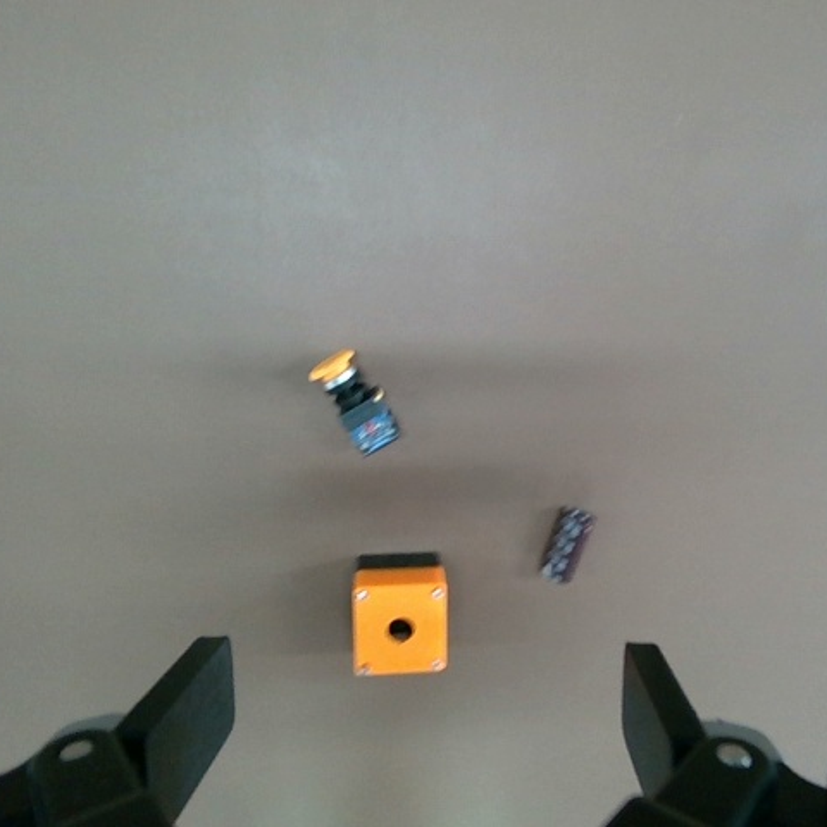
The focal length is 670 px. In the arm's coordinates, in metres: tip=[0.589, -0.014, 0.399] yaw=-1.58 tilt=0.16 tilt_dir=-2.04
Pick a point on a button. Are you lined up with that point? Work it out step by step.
Button: at (354, 398)
Where the gripper would land: (392, 400)
Offset right in the image ≈ -0.030 m
Offset up in the image ≈ 0.007 m
Image right, in the arm's axes = (cos(yaw), sin(yaw)) = (cos(-1.58), sin(-1.58)) = (-0.009, -1.000)
Image up, in the arm's axes = (-sin(yaw), cos(yaw)) = (1.000, -0.009)
Move = offset right × image right + offset up × image up = -0.030 × (-0.009, -1.000) + 0.007 × (1.000, -0.009) = (0.007, 0.030) m
Target = tip + move = (0.589, -0.014) + (0.007, 0.030) = (0.596, 0.016) m
Length of the move = √(0.007² + 0.030²) = 0.031 m
Lined up (within 0.02 m)? 0.031 ≥ 0.02, so no
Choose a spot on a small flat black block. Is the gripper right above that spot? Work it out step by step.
Small flat black block: at (569, 541)
Where the gripper would land: (392, 400)
Offset right in the image ≈ 0.147 m
Offset up in the image ≈ -0.125 m
Image right, in the arm's axes = (cos(yaw), sin(yaw)) = (cos(-1.58), sin(-1.58)) = (-0.009, -1.000)
Image up, in the arm's axes = (-sin(yaw), cos(yaw)) = (1.000, -0.009)
Move = offset right × image right + offset up × image up = 0.147 × (-0.009, -1.000) + (-0.125) × (1.000, -0.009) = (-0.126, -0.146) m
Target = tip + move = (0.589, -0.014) + (-0.126, -0.146) = (0.463, -0.160) m
Length of the move = √((-0.126)² + (-0.146)²) = 0.193 m
Lined up (within 0.02 m)? 0.193 ≥ 0.02, so no
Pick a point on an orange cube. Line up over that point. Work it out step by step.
Orange cube: at (400, 621)
Where the gripper would land: (392, 400)
Offset right in the image ≈ 0.000 m
Offset up in the image ≈ -0.175 m
Image right, in the arm's axes = (cos(yaw), sin(yaw)) = (cos(-1.58), sin(-1.58)) = (-0.009, -1.000)
Image up, in the arm's axes = (-sin(yaw), cos(yaw)) = (1.000, -0.009)
Move = offset right × image right + offset up × image up = 0.000 × (-0.009, -1.000) + (-0.175) × (1.000, -0.009) = (-0.175, 0.002) m
Target = tip + move = (0.589, -0.014) + (-0.175, 0.002) = (0.414, -0.012) m
Length of the move = √((-0.175)² + 0.002²) = 0.175 m
Lined up to begin with (within 0.02 m)? 0.175 ≥ 0.02, so no
